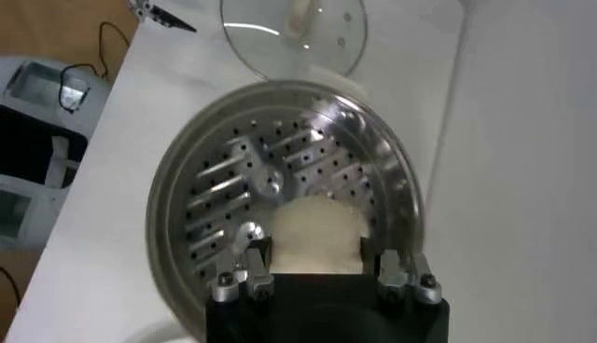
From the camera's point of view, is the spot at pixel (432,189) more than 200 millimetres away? Yes
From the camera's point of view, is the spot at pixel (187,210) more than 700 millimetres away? No
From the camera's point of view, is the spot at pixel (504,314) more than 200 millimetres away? Yes
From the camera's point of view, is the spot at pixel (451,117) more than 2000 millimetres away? No
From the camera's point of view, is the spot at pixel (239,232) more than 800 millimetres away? No
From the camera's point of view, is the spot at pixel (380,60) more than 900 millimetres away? No
